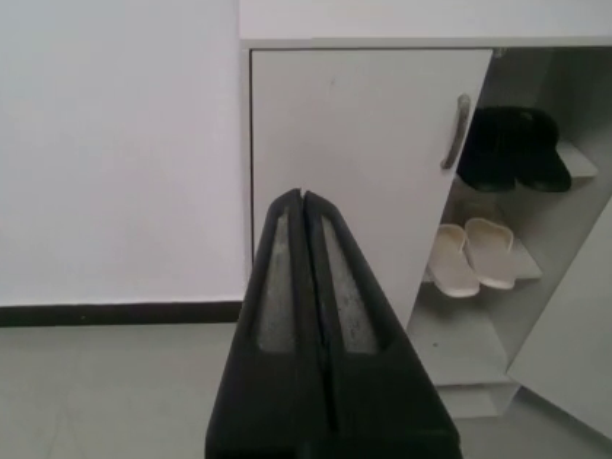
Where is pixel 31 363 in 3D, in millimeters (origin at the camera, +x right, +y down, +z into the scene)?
(-590, 289, 982)

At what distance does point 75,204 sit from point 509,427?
0.944m

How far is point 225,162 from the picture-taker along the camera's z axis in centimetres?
83.2

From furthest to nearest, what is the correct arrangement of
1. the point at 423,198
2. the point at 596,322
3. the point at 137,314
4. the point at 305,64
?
the point at 137,314, the point at 596,322, the point at 423,198, the point at 305,64

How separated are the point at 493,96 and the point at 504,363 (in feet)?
1.569

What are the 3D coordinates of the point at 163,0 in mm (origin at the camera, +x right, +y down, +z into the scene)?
(-199, -321, 653)

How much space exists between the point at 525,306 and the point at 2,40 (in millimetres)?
933

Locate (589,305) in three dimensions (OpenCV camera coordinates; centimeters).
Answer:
(40.7, 10.9, 72.7)

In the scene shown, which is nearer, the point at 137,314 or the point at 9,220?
the point at 9,220

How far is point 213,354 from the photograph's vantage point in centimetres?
103.4

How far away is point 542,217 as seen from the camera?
2.639ft

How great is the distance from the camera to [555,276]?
2.516 feet

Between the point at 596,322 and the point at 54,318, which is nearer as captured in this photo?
the point at 596,322

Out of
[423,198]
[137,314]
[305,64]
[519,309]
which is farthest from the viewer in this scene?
[137,314]

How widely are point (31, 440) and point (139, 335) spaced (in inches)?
11.28

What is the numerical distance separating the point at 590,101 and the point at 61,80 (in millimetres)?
768

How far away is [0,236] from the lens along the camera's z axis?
2.892 feet

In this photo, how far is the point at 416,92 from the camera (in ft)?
1.614

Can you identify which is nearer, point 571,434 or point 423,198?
point 423,198

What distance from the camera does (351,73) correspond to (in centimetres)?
46.7

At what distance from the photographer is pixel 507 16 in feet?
1.708

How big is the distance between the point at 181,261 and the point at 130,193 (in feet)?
0.629

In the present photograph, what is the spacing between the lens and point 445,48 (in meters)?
0.469
